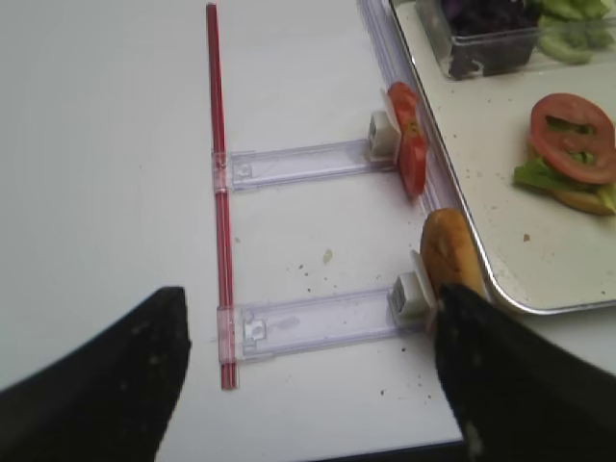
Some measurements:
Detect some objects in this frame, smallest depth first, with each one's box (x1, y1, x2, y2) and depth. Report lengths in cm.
- brown bread bun: [421, 209, 485, 297], 26.9 cm
- red rod: [206, 4, 238, 390], 31.3 cm
- tomato slice: [388, 82, 428, 199], 34.6 cm
- tomato slice: [529, 93, 616, 184], 36.5 cm
- green lettuce: [514, 158, 597, 192], 36.9 cm
- green lettuce: [534, 0, 615, 64], 44.0 cm
- clear plastic container: [416, 0, 616, 80], 44.3 cm

